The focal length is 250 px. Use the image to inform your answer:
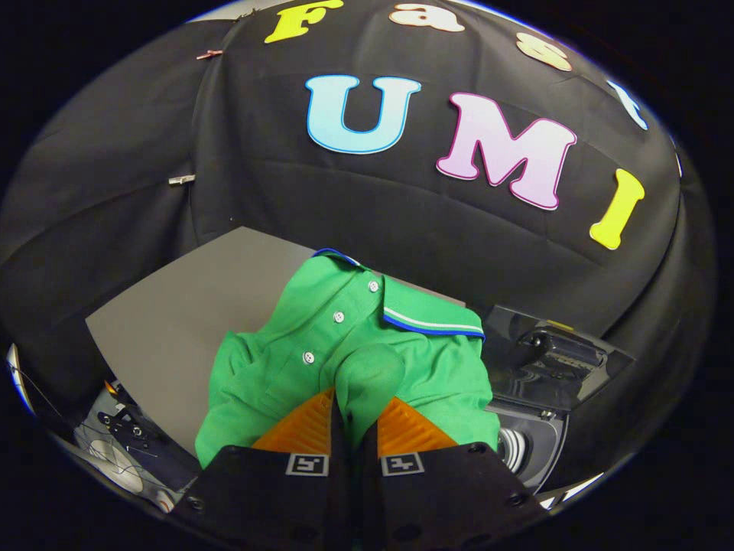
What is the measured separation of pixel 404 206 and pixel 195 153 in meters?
0.859

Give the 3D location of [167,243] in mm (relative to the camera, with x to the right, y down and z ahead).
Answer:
(-830, -159, 764)

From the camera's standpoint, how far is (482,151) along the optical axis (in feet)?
1.843

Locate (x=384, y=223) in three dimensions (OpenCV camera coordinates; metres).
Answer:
(0.057, -0.198, 0.795)

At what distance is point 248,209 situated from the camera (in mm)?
898

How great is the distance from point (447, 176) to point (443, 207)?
4.54 inches

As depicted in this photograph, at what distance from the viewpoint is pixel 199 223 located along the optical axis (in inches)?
33.94

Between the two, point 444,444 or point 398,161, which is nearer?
point 444,444

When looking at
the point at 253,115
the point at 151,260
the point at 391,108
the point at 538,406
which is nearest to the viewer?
the point at 538,406

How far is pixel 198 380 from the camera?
18.2 centimetres

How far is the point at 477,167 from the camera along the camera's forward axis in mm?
600

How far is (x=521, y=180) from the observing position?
1.866 ft

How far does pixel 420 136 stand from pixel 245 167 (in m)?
0.650

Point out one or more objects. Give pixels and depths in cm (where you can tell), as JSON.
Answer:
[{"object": "washer", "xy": [534, 436]}, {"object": "grey table", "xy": [183, 321], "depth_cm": 23.9}, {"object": "green shirt", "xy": [351, 344]}]

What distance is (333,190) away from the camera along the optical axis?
2.527 feet

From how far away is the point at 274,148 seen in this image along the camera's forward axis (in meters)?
0.709

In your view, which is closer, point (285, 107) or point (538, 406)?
point (538, 406)

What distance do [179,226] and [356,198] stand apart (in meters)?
0.752
